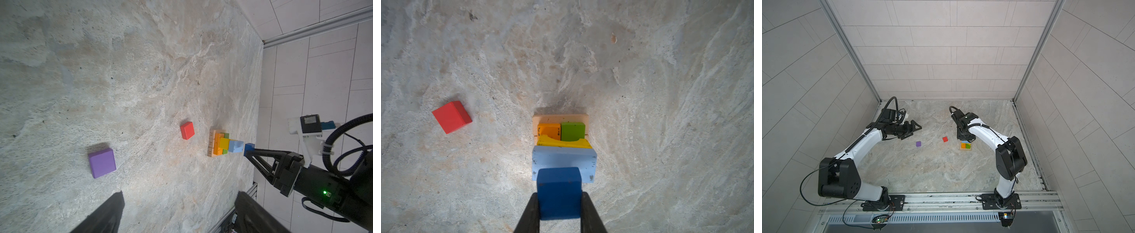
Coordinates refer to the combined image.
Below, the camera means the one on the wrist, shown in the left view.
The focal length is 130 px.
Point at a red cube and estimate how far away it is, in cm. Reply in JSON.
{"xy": [187, 130], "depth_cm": 29.9}
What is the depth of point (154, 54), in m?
0.241
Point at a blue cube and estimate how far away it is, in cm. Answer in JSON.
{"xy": [249, 147], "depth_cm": 32.6}
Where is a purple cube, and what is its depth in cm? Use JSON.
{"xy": [102, 163], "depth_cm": 18.1}
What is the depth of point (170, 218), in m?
0.304
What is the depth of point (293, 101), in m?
0.644
